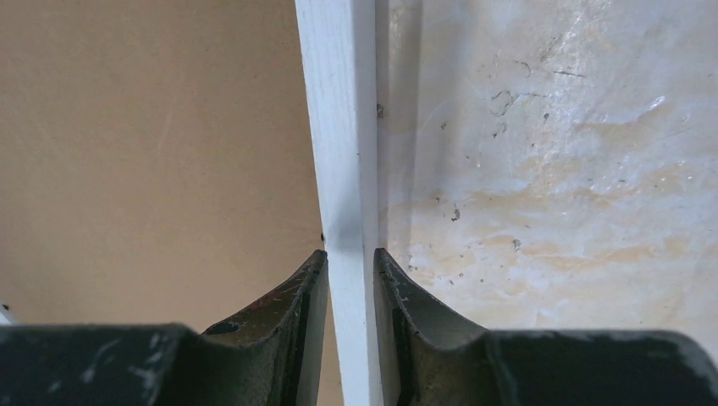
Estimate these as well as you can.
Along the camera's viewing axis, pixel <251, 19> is 0.127 m out.
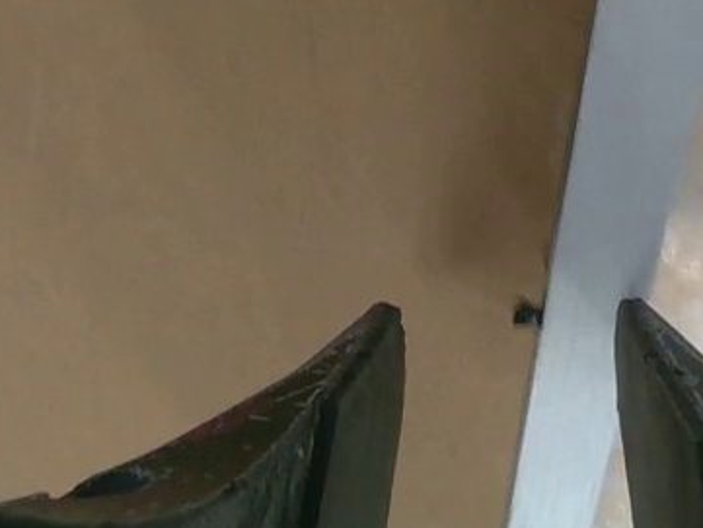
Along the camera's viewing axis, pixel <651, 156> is 0.147 m out.
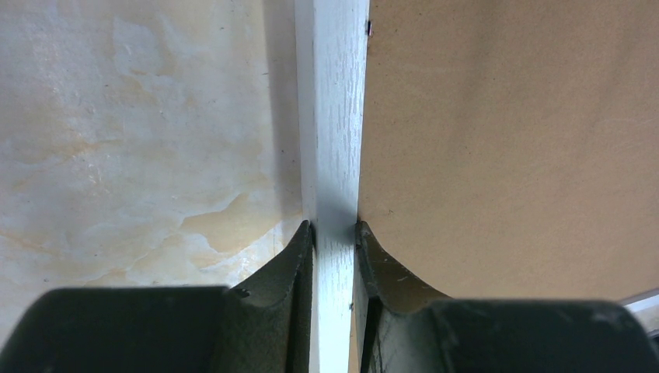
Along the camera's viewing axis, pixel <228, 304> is 0.033 m out.
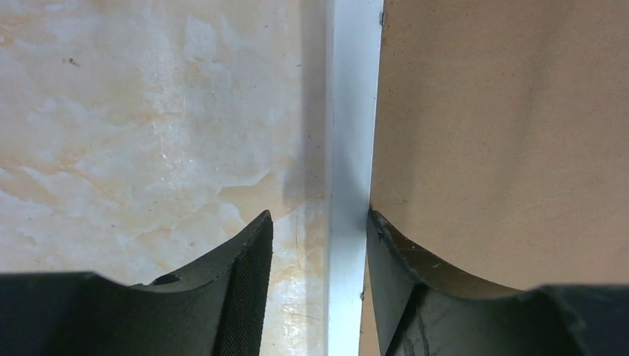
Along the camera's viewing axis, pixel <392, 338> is 0.094 m out.
